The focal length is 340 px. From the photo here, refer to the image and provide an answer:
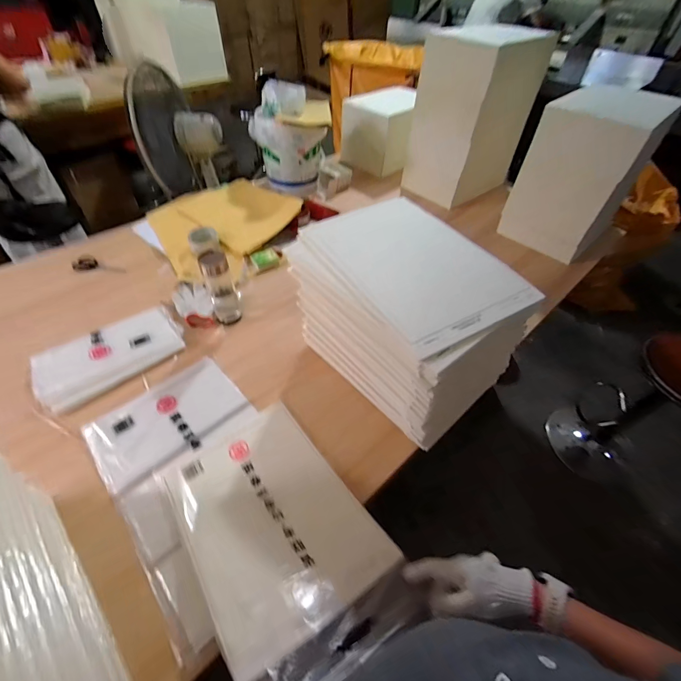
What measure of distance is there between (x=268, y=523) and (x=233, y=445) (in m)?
0.184

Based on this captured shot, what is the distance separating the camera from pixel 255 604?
1.523 feet

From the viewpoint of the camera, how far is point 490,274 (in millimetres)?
623

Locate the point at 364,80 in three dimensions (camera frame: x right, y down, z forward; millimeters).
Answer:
(146, -1566, 2071)

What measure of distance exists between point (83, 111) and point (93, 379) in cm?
213.3

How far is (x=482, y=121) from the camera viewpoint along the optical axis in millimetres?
1426

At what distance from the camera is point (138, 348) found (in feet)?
2.762

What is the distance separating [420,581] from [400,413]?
260 mm

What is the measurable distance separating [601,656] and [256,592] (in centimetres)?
40.6

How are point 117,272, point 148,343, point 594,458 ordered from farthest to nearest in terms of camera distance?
point 594,458 > point 117,272 > point 148,343

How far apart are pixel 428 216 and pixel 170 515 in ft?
2.379

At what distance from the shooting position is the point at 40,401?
73.2 cm

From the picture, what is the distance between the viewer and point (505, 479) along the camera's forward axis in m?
1.510

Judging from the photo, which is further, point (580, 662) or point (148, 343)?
point (148, 343)

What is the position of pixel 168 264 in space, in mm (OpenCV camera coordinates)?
(-537, -237, 1071)

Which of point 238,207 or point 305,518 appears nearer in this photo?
point 305,518

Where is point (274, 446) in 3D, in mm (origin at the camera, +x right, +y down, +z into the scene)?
(-131, 210, 681)

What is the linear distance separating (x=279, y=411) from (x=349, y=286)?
0.331 meters

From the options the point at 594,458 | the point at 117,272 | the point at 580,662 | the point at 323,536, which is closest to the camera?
the point at 580,662

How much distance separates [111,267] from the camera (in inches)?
42.09

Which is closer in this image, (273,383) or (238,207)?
(273,383)

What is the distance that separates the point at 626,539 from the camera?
127.4 cm

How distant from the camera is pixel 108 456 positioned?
673mm
